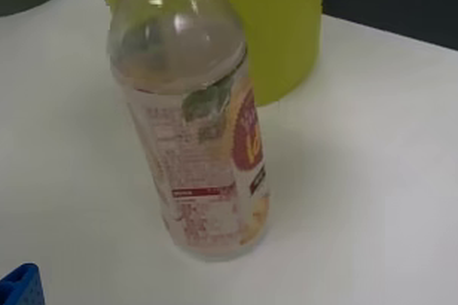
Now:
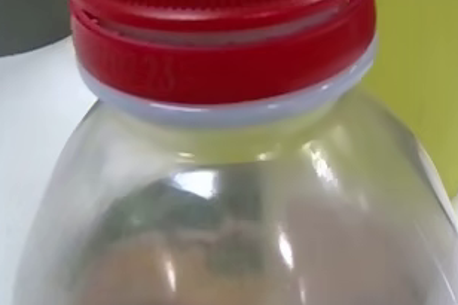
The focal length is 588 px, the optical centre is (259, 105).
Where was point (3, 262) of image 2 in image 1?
[13, 139]
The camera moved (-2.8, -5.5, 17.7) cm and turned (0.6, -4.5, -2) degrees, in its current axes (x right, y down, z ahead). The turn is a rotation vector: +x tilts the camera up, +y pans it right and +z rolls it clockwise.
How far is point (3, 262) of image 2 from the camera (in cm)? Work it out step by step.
In image 1: (13, 139)
Lens distortion: small
Corrected for the turn = (13, 139) rotated by (-0.6, 4.5, 2) degrees = (64, 137)
Shift in y = 137 − 262 = -125 px
Pixels from centre = 137 − 105 = 32 px
Depth = (focal length × move down − pixels from centre × move ahead) / shift = (588 × (-5.5) − 32 × 17.7) / (-125) = (-3234 − 566.4) / (-125) = -3800.4 / (-125) = 30.4 cm
